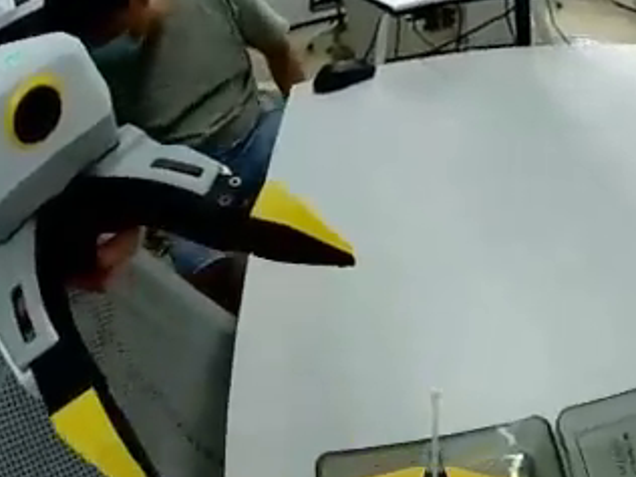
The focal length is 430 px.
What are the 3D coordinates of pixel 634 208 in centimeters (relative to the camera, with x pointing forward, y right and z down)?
(29.9, 27.5, -3.4)

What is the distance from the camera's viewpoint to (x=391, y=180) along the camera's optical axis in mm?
419

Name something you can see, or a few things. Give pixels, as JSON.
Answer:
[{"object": "divider", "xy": [433, 445]}]

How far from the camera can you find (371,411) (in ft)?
0.809

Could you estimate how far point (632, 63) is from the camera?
1.711 feet

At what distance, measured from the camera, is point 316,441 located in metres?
0.243

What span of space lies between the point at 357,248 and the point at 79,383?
10.47 inches

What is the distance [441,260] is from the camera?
1.056 ft

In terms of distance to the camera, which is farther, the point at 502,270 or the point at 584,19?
the point at 584,19

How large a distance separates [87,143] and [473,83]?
531 millimetres

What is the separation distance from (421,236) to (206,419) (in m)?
0.226

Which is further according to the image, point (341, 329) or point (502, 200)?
point (502, 200)

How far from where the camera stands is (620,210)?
302 mm

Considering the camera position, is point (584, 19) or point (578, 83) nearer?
point (578, 83)

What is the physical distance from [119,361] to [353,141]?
0.359 m

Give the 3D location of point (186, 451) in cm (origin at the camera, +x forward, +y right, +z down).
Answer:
(25.8, -9.9, 14.1)

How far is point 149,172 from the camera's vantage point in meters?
0.181

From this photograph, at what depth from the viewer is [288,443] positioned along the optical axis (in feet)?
0.812
